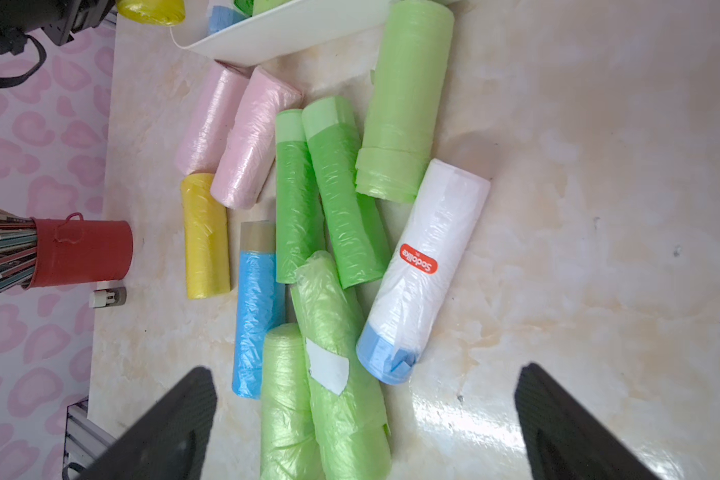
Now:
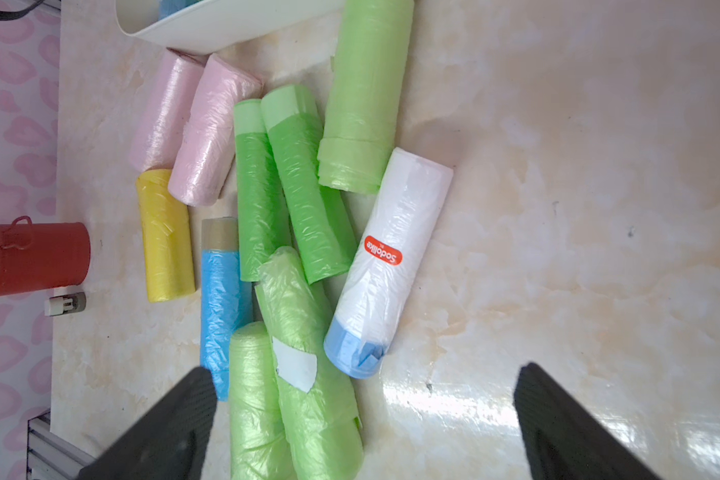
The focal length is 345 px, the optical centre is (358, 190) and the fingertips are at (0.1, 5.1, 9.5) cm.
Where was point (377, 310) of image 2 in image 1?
[411, 318]
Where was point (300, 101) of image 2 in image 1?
[340, 111]
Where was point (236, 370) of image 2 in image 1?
[269, 369]
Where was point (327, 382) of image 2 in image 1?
[358, 386]
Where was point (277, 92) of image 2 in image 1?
[318, 103]
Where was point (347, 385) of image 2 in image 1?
[377, 390]
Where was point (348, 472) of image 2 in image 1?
[377, 477]
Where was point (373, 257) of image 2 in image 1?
[408, 264]
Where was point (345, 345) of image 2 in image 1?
[378, 350]
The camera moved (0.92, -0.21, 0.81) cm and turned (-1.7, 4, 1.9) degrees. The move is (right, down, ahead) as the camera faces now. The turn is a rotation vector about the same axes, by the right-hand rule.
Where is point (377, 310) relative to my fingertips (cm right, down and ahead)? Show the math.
Match in image 1: (411, 318)
Lens distortion: small
Corrected for the turn = (411, 318) rotated by (1.7, -4, -1.9) degrees = (390, 304)
Shift in x = 390 - 377 = 13 px
Pixels from centre = 390 - 358 = 32 px
Depth = (focal length × move right - pixels from centre × move ahead) / shift = (345 × 0.92 - 32 × 0.81) / 13 = (317.4 - 25.92) / 13 = 291.48 / 13 = 22.4 cm
Right of the camera ≈ 1.3 cm
Down from the camera ≈ 7.3 cm
From the fingertips = (right, down, depth) - fingertips = (1.3, 7.3, 22.4) - (0.1, 5.1, 9.5) = (1.2, 2.2, 12.9) cm
Between the fingers? no
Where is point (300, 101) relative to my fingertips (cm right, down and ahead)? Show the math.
Match in image 1: (340, 111)
Lens distortion: small
Corrected for the turn = (340, 111) rotated by (1.7, -4, -1.9) degrees = (313, 101)
Shift in x = 313 - 300 = 13 px
Pixels from centre = 313 - 358 = -45 px
Depth = (focal length × move right - pixels from centre × move ahead) / shift = (345 × 0.92 - (-45) × 0.81) / 13 = (317.4 - (-36.45)) / 13 = 353.85 / 13 = 27.2 cm
Right of the camera ≈ -4.5 cm
Down from the camera ≈ -6.6 cm
From the fingertips = (right, down, depth) - fingertips = (-4.5, -6.6, 27.2) - (0.1, 5.1, 9.5) = (-4.6, -11.7, 17.7) cm
Between the fingers? no
